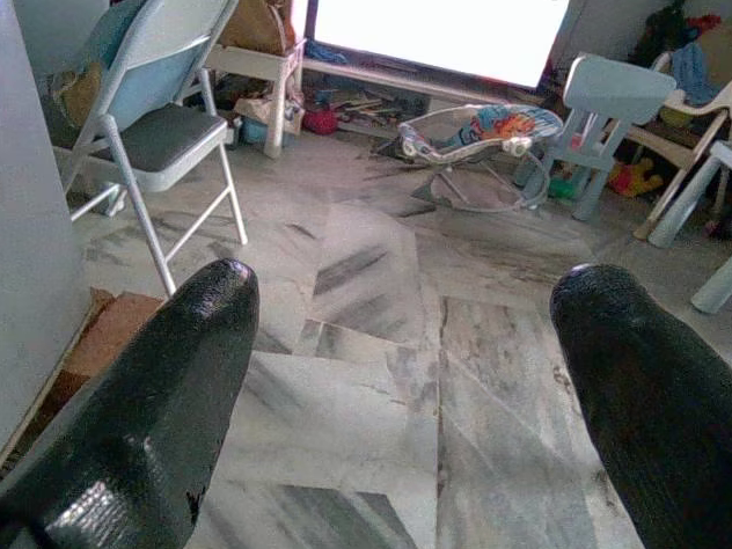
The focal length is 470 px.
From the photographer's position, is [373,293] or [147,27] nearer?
[147,27]

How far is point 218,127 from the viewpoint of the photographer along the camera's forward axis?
1.159 meters

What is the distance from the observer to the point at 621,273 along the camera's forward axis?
0.335ft

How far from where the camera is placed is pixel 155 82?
98.2 centimetres

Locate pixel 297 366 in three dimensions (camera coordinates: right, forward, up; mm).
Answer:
(-162, 1104, -216)

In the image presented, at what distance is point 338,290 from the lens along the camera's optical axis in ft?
4.440

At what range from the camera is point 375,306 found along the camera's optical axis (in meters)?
1.326

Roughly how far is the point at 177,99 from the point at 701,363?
1317mm

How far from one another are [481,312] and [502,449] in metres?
0.459

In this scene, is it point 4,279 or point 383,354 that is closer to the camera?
point 4,279

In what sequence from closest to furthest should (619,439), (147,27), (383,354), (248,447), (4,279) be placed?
(619,439), (4,279), (147,27), (248,447), (383,354)

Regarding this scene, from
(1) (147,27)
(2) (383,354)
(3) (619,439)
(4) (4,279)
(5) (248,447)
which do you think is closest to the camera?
(3) (619,439)

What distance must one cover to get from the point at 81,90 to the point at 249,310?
912mm

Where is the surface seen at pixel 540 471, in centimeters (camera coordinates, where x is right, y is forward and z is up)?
(37.0, 99.4, -41.9)

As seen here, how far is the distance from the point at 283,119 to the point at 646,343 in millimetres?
2012

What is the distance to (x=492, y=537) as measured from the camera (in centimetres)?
86.9

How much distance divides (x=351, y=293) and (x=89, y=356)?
706 millimetres

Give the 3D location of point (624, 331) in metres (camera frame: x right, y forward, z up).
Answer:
(0.043, 0.078, -0.010)

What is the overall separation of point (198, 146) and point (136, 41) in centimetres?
31.6

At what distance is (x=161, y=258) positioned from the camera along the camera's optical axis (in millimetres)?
1002

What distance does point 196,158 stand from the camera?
1.056m

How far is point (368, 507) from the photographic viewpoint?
2.867 feet

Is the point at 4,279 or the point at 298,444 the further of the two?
the point at 298,444
